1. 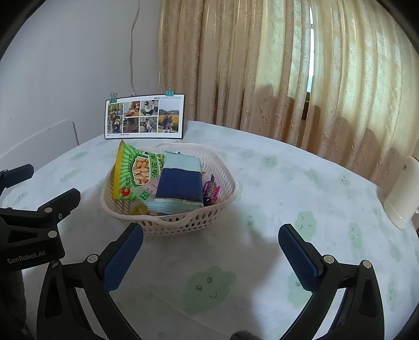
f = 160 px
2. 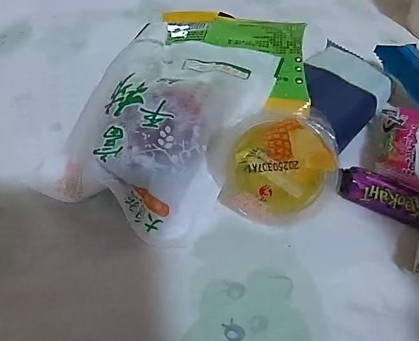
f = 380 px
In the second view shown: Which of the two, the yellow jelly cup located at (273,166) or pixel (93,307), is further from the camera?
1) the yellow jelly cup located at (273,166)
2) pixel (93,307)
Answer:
1)
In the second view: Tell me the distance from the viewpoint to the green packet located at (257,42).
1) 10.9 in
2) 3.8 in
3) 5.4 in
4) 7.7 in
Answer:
4)
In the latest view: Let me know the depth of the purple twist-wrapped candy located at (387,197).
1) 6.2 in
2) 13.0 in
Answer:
1)
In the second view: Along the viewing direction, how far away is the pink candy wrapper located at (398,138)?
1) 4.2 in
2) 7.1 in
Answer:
2)
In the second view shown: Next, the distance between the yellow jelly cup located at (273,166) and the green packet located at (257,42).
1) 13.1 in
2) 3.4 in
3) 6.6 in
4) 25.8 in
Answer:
2)
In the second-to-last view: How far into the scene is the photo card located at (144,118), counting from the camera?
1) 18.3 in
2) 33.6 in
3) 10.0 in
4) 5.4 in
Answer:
1)
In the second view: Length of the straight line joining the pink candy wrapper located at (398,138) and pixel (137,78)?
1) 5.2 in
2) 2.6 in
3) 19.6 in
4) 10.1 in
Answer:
1)
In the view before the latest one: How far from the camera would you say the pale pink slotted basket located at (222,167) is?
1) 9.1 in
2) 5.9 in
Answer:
1)
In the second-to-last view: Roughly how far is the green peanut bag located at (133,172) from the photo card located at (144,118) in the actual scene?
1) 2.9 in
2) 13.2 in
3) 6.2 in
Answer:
2)
